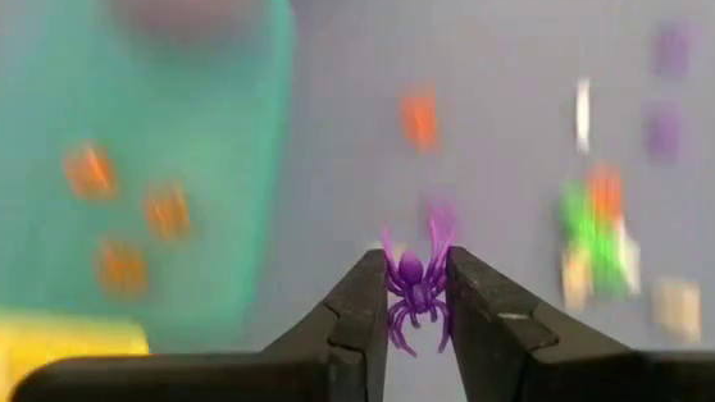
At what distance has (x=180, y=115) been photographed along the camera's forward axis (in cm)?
26.8

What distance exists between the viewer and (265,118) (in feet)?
0.886

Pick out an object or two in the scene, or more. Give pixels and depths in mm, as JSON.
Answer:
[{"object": "tiny purple spider trinket", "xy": [410, 293], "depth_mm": 103}]

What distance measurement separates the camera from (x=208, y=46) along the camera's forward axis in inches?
11.33

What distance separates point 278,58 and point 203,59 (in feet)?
0.165

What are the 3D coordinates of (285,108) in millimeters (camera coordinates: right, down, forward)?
(-47, -60, 274)

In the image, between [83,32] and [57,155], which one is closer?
[57,155]

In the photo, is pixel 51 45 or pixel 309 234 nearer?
pixel 309 234

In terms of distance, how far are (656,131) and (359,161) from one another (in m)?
0.210

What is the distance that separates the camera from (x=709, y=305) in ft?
0.774

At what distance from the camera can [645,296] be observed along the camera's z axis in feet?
0.775

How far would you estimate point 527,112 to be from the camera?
0.925ft

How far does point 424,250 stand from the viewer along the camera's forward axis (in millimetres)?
242

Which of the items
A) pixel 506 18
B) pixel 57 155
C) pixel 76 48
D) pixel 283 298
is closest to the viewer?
pixel 283 298

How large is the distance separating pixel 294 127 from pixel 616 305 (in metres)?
0.222

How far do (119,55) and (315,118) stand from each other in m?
0.138

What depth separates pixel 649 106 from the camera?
289 millimetres

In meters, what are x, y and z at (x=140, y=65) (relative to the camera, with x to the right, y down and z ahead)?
(-0.144, -0.090, 0.280)
